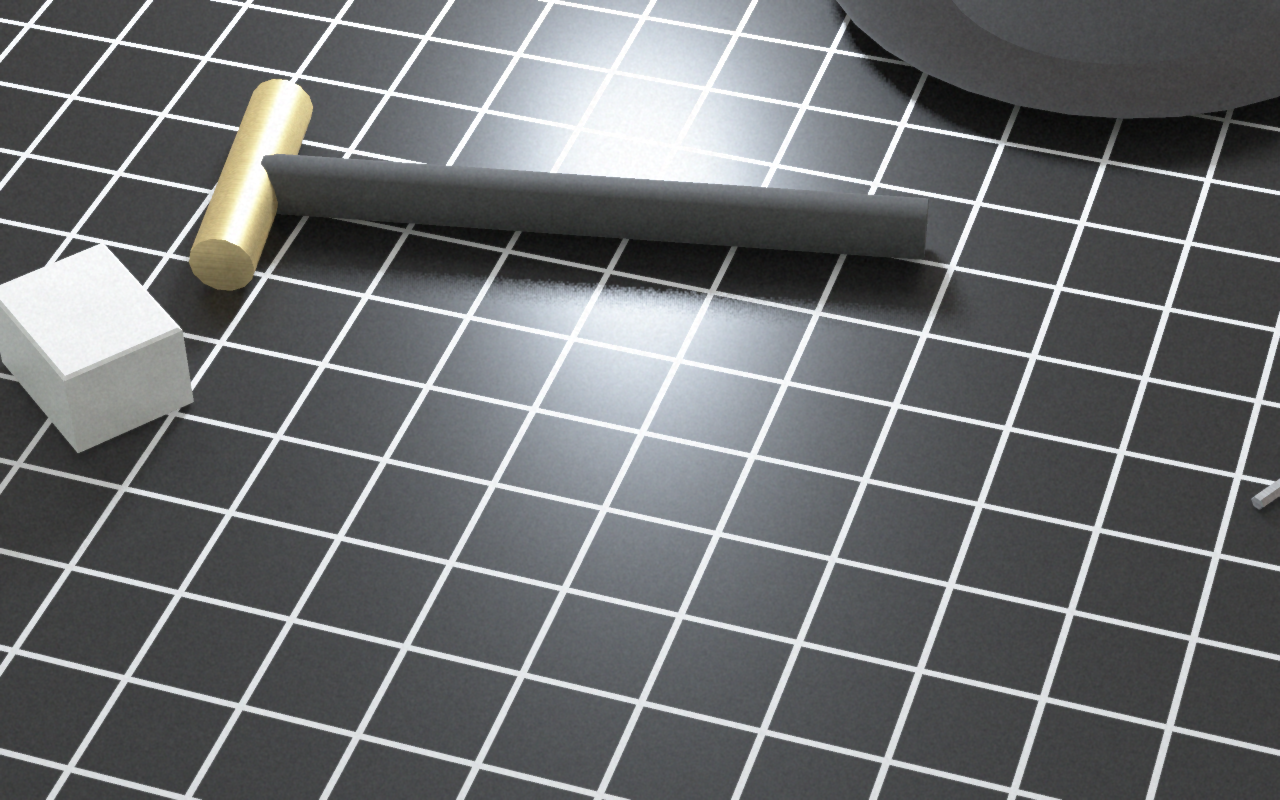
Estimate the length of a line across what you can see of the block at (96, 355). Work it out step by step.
Physical span ~ 7.5 cm
Endpoints: (55, 262), (129, 430)
Apparent span = sqrt((129 - 55)**2 + (430 - 262)**2) = 184 px
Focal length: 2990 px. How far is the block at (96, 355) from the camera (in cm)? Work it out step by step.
Distance = focal length * physical span / apparent span = 2990 * 7.5 / 184 = 121.9 cm
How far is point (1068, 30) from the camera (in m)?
1.333
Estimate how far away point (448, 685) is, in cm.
104.8
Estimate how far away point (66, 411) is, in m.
1.129
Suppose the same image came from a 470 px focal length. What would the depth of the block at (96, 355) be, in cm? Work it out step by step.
Distance = focal length * physical span / apparent span = 470 * 7.5 / 184 = 19.2 cm
